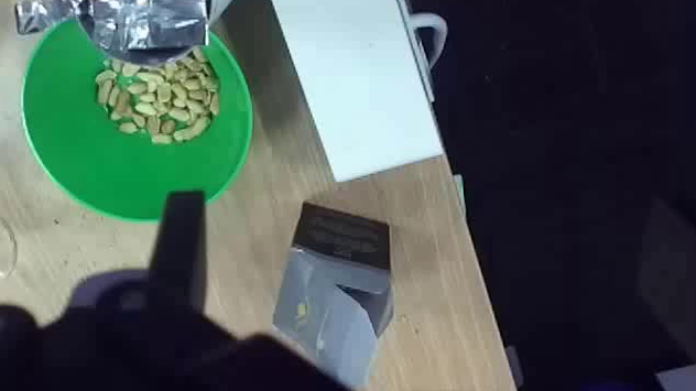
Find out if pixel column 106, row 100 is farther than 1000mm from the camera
No.
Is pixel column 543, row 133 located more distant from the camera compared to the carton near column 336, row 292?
Yes.
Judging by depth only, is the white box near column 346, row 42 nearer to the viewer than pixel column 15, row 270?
Yes.
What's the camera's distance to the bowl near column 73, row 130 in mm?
573
